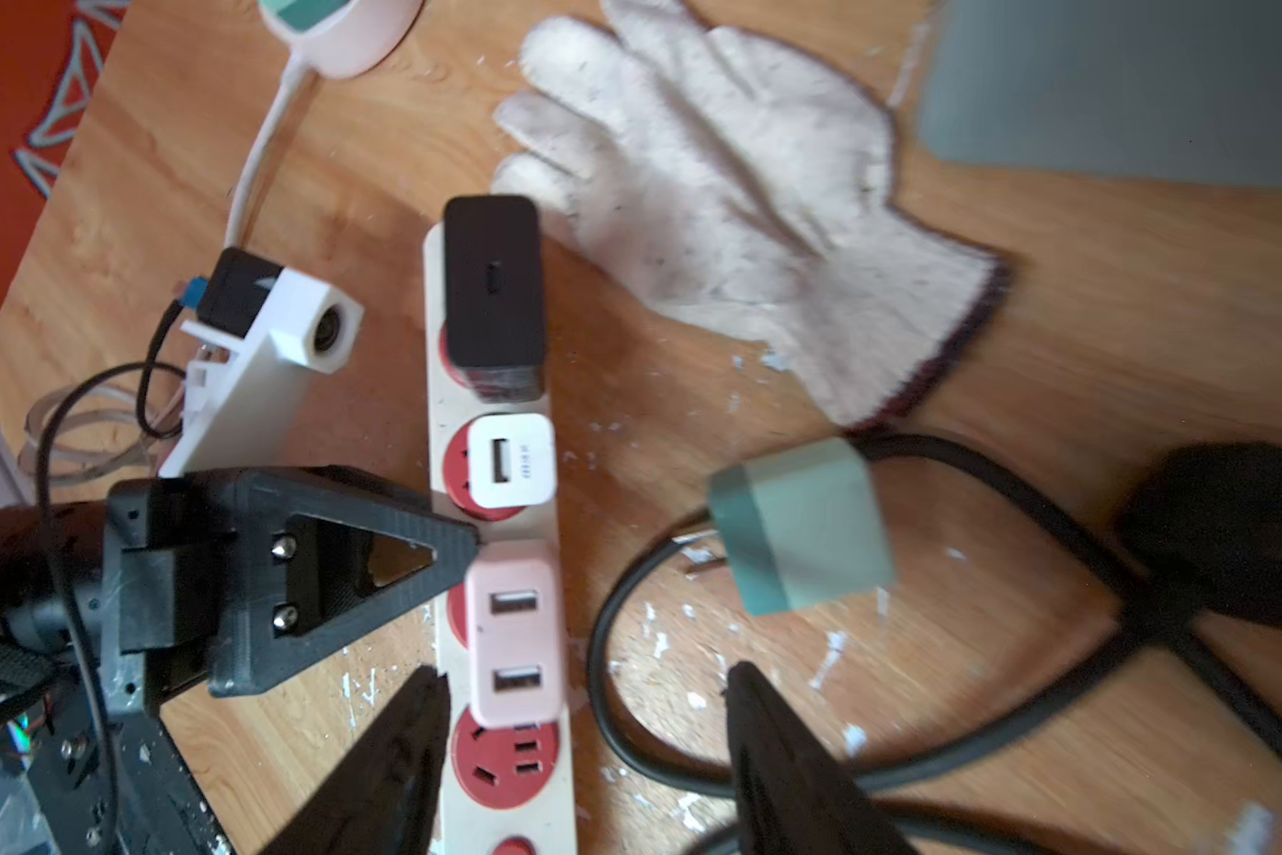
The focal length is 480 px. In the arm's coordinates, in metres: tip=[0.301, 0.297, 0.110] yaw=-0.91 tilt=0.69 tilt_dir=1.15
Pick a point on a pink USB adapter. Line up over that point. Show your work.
Pink USB adapter: pixel (515, 630)
Spot straight below the gripper: (677, 593)
Error right in the image ≈ -0.030 m
Error up in the image ≈ 0.003 m
Image right, in the arm's axes = (cos(yaw), sin(yaw)) = (cos(-0.91), sin(-0.91)) = (0.614, -0.790)
Image up, in the arm's axes = (-sin(yaw), cos(yaw)) = (0.790, 0.614)
Move = error right × image right + error up × image up = -0.030 × (0.614, -0.790) + 0.003 × (0.790, 0.614) = (-0.016, 0.026) m
Target = tip + move = (0.301, 0.297) + (-0.016, 0.026) = (0.285, 0.323) m
Distance to move = √((-0.016)² + 0.026²) = 0.031 m
Lined up before the move (within 0.02 m)? 0.031 ≥ 0.02, so no
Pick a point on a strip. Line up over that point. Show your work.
Strip: pixel (500, 785)
Spot straight below the gripper: (677, 593)
Error right in the image ≈ -0.049 m
Error up in the image ≈ -0.050 m
Image right, in the arm's axes = (cos(yaw), sin(yaw)) = (cos(-0.91), sin(-0.91)) = (0.614, -0.790)
Image up, in the arm's axes = (-sin(yaw), cos(yaw)) = (0.790, 0.614)
Move = error right × image right + error up × image up = -0.049 × (0.614, -0.790) + (-0.050) × (0.790, 0.614) = (-0.070, 0.008) m
Target = tip + move = (0.301, 0.297) + (-0.070, 0.008) = (0.231, 0.305) m
Distance to move = √((-0.070)² + 0.008²) = 0.070 m
Lined up before the move (within 0.02 m)? 0.070 ≥ 0.02, so no
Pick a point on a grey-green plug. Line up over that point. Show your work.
Grey-green plug: pixel (802, 526)
Spot straight below the gripper: (677, 593)
Error right in the image ≈ 0.043 m
Error up in the image ≈ 0.027 m
Image right, in the arm's axes = (cos(yaw), sin(yaw)) = (cos(-0.91), sin(-0.91)) = (0.614, -0.790)
Image up, in the arm's axes = (-sin(yaw), cos(yaw)) = (0.790, 0.614)
Move = error right × image right + error up × image up = 0.043 × (0.614, -0.790) + 0.027 × (0.790, 0.614) = (0.048, -0.017) m
Target = tip + move = (0.301, 0.297) + (0.048, -0.017) = (0.349, 0.280) m
Distance to move = √(0.048² + (-0.017)²) = 0.051 m
Lined up before the move (within 0.02 m)? 0.051 ≥ 0.02, so no
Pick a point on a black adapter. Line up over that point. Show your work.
Black adapter: pixel (496, 288)
Spot straight below the gripper: (677, 593)
Error right in the image ≈ -0.034 m
Error up in the image ≈ 0.088 m
Image right, in the arm's axes = (cos(yaw), sin(yaw)) = (cos(-0.91), sin(-0.91)) = (0.614, -0.790)
Image up, in the arm's axes = (-sin(yaw), cos(yaw)) = (0.790, 0.614)
Move = error right × image right + error up × image up = -0.034 × (0.614, -0.790) + 0.088 × (0.790, 0.614) = (0.049, 0.081) m
Target = tip + move = (0.301, 0.297) + (0.049, 0.081) = (0.350, 0.378) m
Distance to move = √(0.049² + 0.081²) = 0.095 m
Lined up before the move (within 0.02 m)? 0.095 ≥ 0.02, so no
